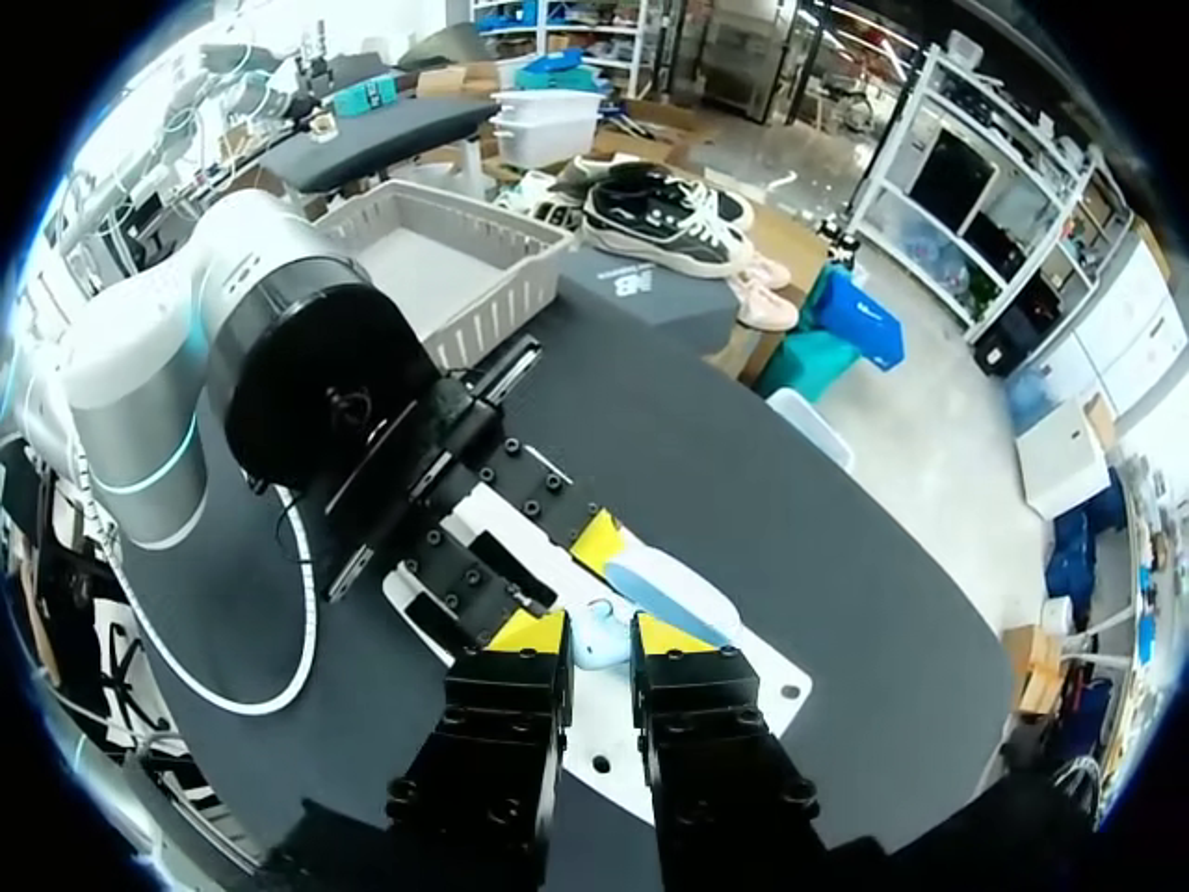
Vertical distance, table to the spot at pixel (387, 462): 16.0 cm.
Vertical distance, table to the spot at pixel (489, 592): 14.6 cm.
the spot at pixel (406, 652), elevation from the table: 0.0 cm.
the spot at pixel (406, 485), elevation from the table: 15.7 cm.
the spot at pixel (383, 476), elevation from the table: 15.8 cm.
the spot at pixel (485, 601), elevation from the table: 14.6 cm.
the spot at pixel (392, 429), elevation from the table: 16.3 cm.
